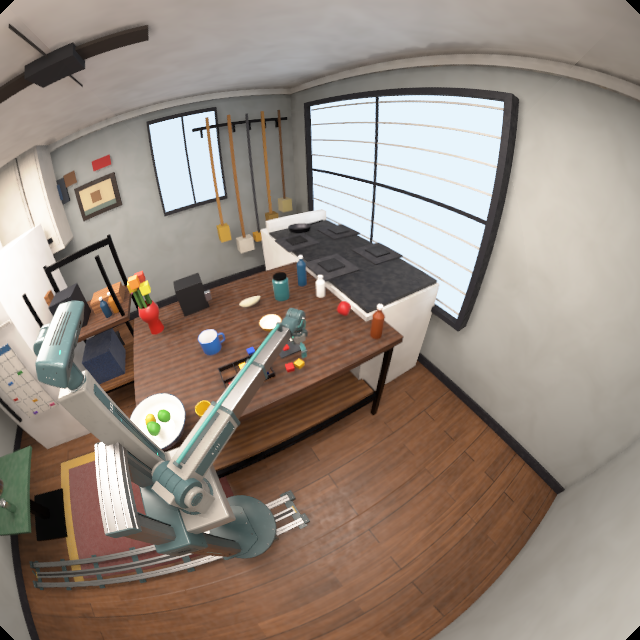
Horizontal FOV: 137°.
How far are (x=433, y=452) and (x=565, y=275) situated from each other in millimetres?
1599

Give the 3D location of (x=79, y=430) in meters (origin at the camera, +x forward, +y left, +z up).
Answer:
(1.728, 2.404, -1.105)

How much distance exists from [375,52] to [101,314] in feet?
9.71

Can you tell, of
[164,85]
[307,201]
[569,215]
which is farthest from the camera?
[307,201]

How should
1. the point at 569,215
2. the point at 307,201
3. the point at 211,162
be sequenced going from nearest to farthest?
the point at 569,215 → the point at 211,162 → the point at 307,201

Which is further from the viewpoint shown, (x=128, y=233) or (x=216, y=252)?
(x=216, y=252)

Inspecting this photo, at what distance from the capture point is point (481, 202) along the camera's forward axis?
1362 millimetres

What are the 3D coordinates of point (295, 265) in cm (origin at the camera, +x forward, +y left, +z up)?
(223.8, 20.9, 46.5)

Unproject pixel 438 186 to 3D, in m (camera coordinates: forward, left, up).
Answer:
(1.596, -0.838, 0.944)

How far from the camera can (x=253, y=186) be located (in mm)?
3021

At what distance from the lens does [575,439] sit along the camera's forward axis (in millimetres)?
1145

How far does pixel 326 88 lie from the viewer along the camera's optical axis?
6.860ft

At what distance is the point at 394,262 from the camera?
83.16 inches

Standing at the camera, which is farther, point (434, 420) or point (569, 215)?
point (434, 420)

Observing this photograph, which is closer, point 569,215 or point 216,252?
point 569,215

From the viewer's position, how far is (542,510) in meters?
1.21

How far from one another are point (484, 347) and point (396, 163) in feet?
5.29

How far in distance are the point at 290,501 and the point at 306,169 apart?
336.8cm

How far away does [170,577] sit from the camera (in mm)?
1010

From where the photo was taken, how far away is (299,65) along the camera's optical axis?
61.34 inches

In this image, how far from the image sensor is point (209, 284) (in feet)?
11.95

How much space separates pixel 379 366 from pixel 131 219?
3281 mm

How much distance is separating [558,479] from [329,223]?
3.42 meters
